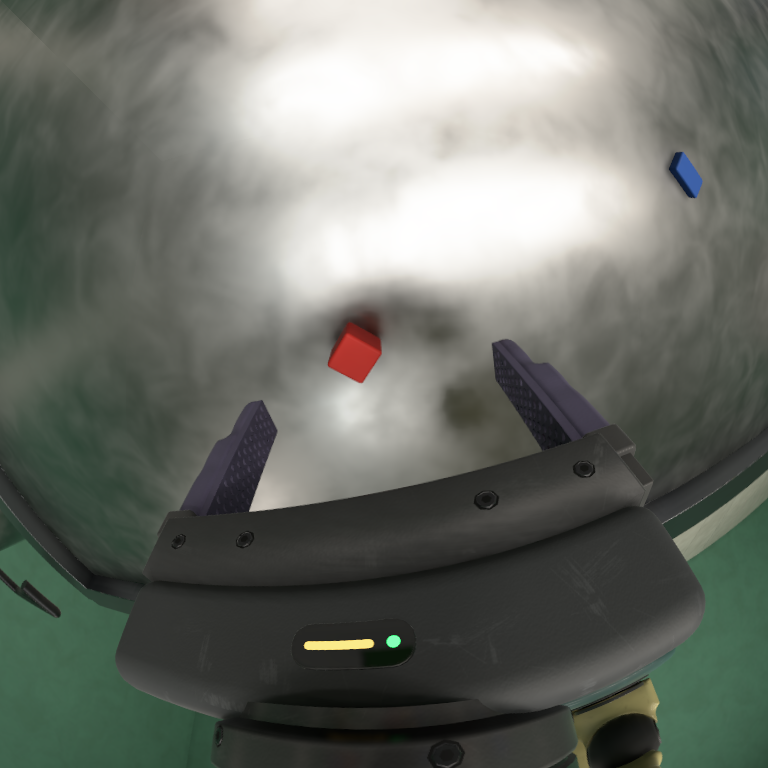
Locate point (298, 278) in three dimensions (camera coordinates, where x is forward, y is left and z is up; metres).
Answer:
(0.185, 0.051, 0.063)

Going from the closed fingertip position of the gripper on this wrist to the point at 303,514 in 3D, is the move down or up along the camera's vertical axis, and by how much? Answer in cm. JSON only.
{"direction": "down", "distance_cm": 2.5}

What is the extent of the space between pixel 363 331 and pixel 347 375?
0.03 metres

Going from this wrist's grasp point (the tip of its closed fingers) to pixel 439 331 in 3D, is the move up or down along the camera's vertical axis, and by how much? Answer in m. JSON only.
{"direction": "up", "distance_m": 0.036}

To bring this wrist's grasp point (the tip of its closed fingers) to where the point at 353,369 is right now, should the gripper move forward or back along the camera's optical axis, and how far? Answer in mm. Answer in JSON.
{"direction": "forward", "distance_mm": 35}

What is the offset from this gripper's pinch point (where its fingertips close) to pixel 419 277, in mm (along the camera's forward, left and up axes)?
(35, -24, 66)

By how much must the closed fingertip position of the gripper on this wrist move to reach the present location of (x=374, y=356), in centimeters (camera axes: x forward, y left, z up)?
(3.2, 0.2, 1.8)

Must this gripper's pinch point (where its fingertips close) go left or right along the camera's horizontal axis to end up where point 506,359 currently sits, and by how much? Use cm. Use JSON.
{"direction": "right", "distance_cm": 5.2}

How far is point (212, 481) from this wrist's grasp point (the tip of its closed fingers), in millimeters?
83

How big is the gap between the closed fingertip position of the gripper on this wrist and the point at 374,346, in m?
0.04

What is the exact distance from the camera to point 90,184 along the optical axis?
0.14 m

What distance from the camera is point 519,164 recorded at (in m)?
0.15

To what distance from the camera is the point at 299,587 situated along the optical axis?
50 millimetres

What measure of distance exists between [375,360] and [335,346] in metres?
0.03

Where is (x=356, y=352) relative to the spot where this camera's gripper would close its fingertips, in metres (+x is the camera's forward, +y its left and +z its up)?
(0.031, 0.013, 0.020)

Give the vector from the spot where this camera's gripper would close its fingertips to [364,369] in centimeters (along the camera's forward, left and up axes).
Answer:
(3.6, 0.8, 1.1)

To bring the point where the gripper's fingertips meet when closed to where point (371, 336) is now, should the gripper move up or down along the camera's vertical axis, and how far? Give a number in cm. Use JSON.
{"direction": "up", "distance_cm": 3.1}

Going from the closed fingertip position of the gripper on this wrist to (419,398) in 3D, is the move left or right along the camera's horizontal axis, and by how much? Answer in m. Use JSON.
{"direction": "right", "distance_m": 0.027}

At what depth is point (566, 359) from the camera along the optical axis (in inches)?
8.51

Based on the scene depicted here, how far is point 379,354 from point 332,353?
28mm
